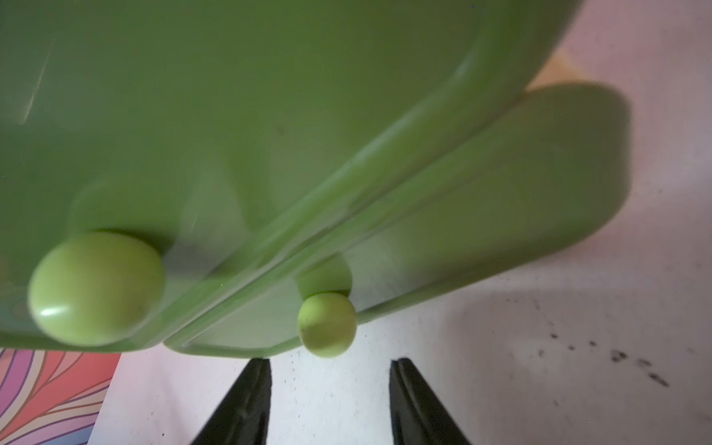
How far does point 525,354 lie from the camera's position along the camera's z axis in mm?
103

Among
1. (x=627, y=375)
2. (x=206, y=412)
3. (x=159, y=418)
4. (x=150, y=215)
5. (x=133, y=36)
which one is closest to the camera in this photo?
(x=133, y=36)

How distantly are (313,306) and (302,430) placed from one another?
0.096m

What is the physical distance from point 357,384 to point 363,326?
0.027 metres

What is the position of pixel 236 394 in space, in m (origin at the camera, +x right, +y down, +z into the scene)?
(-0.033, 0.044, 0.072)

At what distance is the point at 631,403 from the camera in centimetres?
8.4

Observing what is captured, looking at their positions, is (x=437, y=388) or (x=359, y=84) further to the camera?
(x=437, y=388)

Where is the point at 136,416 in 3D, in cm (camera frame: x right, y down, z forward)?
(-28.5, 23.5, 33.0)

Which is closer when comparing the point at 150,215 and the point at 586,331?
the point at 150,215

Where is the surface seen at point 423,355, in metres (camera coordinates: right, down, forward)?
(0.030, 0.056, 0.126)

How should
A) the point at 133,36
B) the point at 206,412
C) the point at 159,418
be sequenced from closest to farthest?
1. the point at 133,36
2. the point at 206,412
3. the point at 159,418

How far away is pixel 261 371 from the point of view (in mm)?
83

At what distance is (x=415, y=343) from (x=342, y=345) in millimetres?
42

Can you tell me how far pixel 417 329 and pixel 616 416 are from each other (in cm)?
6.6

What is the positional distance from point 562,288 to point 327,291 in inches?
3.35

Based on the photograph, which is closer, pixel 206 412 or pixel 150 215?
pixel 150 215

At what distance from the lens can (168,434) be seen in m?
0.256

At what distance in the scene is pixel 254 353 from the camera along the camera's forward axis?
0.171 metres

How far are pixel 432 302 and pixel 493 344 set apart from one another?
29 millimetres

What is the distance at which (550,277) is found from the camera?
106 millimetres

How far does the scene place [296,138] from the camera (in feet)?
0.153

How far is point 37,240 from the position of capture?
0.059m

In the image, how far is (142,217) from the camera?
59mm
